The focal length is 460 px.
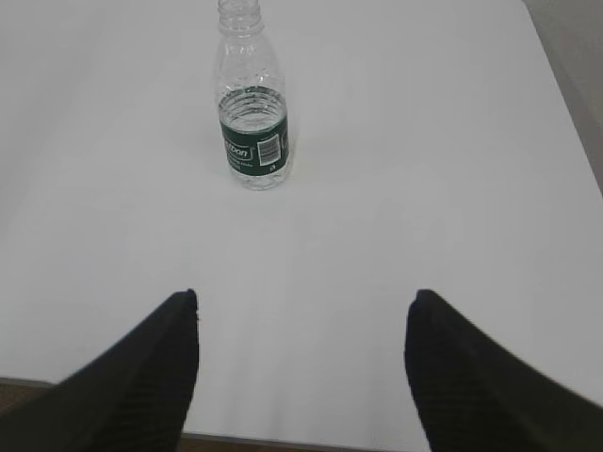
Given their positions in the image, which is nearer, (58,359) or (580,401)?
(580,401)

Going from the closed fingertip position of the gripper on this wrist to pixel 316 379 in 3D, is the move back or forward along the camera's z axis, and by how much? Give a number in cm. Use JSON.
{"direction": "forward", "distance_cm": 20.7}

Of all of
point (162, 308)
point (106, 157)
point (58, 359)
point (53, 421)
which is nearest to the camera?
point (53, 421)

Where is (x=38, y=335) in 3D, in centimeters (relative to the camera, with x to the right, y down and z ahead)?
(-20.0, 9.6, 35.2)

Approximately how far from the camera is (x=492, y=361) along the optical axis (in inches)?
3.27

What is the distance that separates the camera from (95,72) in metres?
0.55

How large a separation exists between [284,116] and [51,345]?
252 millimetres

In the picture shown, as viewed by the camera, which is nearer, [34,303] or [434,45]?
[34,303]

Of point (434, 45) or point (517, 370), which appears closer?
point (517, 370)

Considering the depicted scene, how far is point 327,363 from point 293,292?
6.2 cm

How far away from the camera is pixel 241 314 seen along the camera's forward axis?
36.0cm

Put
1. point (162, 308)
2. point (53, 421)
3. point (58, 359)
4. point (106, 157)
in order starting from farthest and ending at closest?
1. point (106, 157)
2. point (58, 359)
3. point (162, 308)
4. point (53, 421)

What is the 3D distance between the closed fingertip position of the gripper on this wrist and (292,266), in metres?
0.27

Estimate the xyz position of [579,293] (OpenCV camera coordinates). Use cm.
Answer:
(21.5, 6.6, 36.4)

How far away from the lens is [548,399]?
2.79 inches

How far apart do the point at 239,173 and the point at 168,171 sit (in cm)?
8.0

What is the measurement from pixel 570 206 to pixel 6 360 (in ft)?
1.56

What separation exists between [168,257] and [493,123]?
35.2cm

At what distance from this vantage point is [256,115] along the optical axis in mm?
373

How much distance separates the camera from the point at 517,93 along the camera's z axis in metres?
0.51

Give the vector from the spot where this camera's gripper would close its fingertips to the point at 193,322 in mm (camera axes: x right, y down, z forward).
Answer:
(-26, 2, -8)

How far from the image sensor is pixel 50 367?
0.34 meters

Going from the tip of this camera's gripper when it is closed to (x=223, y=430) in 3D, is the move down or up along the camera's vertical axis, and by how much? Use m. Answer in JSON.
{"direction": "down", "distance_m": 0.121}

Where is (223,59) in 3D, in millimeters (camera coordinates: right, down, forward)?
(-61, -114, 353)

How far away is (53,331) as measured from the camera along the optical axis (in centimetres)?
35.4

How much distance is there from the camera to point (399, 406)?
316 millimetres

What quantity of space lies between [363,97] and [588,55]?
0.42 metres
